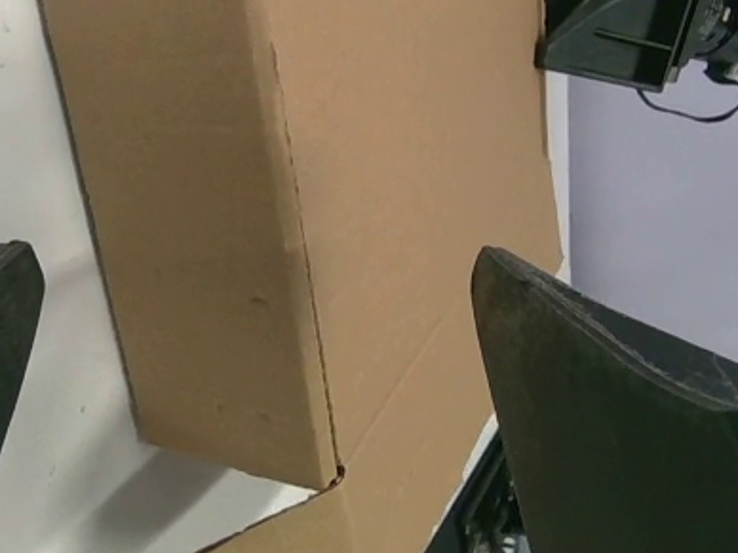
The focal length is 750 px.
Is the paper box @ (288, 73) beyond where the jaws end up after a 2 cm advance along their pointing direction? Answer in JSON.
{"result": true}
